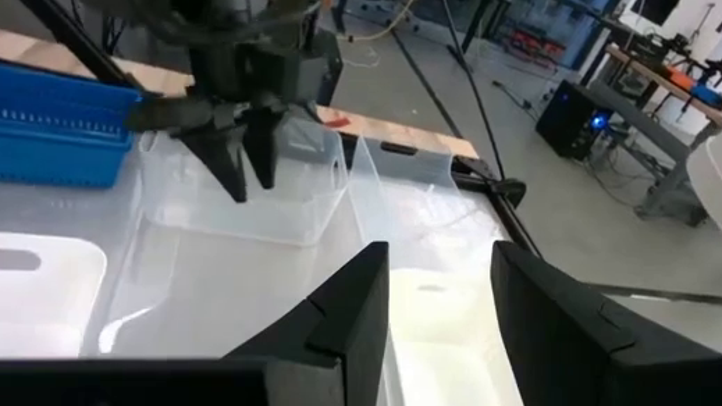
In the image, to move the container at [283, 214] to the blue basket at [47, 136], is the direction down or up?
Answer: Up
The blue basket at [47, 136] to the left of the fingertips?
Answer: Yes
In the picture, would the container at [283, 214] be moved right or left to get to the blue basket at [47, 136]?
Answer: Left
moving the gripper 40 cm forward: do the fingertips end up past the blue basket at [47, 136]?
Answer: Yes
